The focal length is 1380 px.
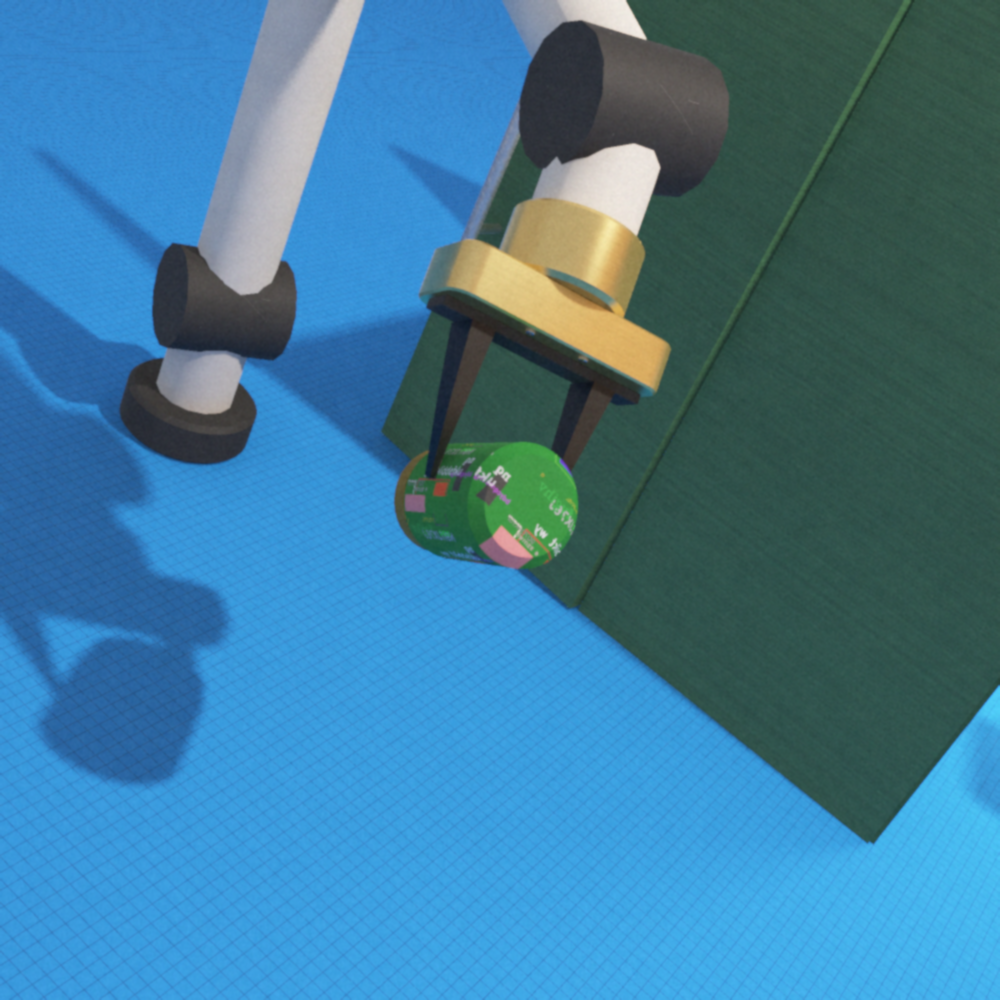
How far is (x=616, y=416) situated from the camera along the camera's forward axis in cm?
102.7

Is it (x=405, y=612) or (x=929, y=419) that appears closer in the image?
(x=929, y=419)

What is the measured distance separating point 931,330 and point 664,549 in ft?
0.86

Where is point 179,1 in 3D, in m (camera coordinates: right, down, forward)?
(-0.447, -0.696, 1.921)

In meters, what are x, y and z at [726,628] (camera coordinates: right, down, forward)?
(0.168, 0.096, 1.023)

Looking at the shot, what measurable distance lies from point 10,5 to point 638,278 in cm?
105.5

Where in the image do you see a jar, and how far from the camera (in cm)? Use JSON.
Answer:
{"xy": [489, 504], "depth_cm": 65.3}

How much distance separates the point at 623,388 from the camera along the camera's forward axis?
73.5cm

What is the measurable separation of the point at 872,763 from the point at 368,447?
18.96 inches

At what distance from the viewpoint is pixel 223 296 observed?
0.99 m

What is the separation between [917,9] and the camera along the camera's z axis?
842 mm

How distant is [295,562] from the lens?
1.00 meters

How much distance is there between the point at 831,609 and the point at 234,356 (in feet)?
1.55

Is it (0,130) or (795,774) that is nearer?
(795,774)

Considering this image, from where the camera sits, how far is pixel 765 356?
3.127 feet

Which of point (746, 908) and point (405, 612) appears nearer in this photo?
point (746, 908)

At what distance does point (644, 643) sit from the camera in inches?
42.04

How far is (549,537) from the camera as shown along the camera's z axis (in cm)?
67.0
